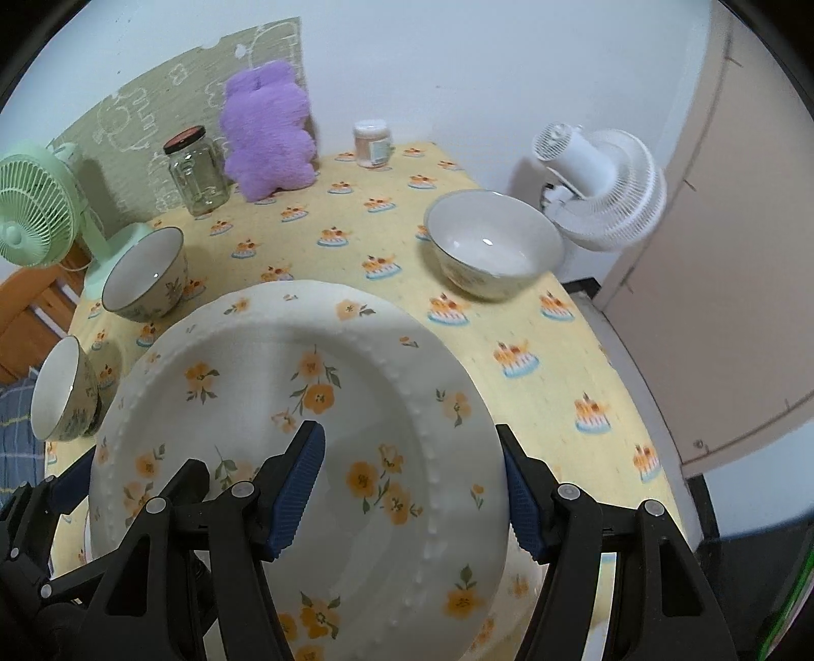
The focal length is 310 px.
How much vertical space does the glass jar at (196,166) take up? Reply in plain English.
It stands 132 mm high.
